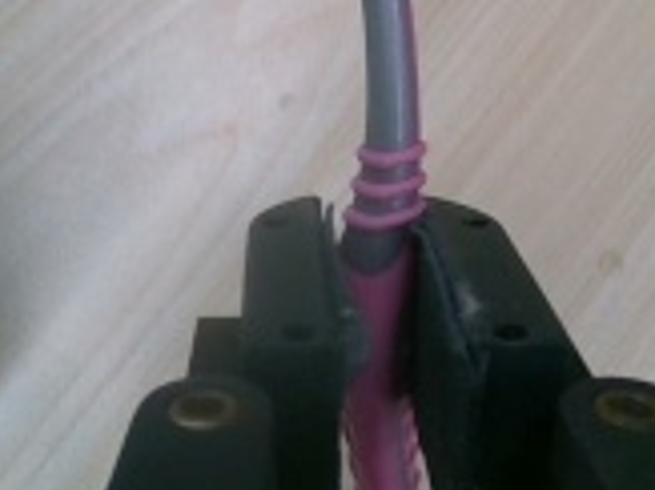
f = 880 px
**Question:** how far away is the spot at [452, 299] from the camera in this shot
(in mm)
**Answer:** 87 mm, roughly.

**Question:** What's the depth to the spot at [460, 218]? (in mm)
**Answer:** About 101 mm.

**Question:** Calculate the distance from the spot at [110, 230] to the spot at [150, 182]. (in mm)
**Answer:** Straight line: 14 mm.

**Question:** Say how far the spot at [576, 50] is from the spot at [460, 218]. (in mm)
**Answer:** Close to 137 mm.

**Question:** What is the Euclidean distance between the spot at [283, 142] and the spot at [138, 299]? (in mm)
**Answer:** Estimated: 48 mm.

